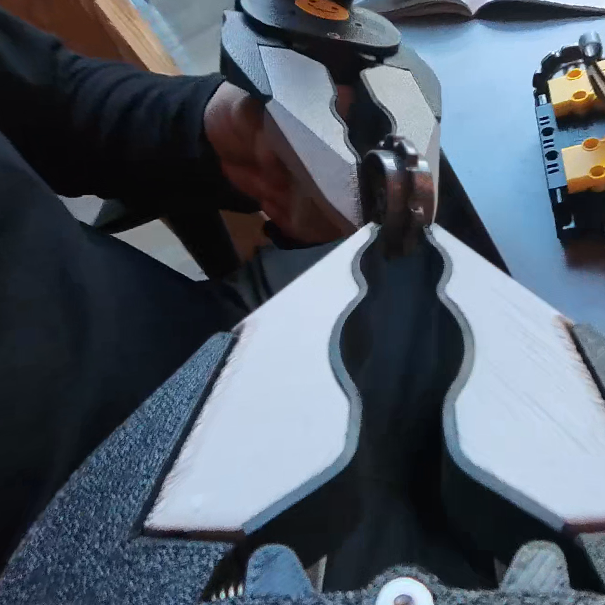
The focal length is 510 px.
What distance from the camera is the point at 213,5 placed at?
391.6 cm

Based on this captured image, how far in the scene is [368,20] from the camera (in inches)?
9.59

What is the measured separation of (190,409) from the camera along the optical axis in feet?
0.279

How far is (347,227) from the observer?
0.164 metres

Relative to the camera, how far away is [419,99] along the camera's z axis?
0.203m

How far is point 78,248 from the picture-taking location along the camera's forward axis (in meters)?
0.315

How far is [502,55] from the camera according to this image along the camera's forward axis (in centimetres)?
31.9

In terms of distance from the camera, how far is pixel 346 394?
0.083 meters

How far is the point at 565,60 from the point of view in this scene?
0.225 m
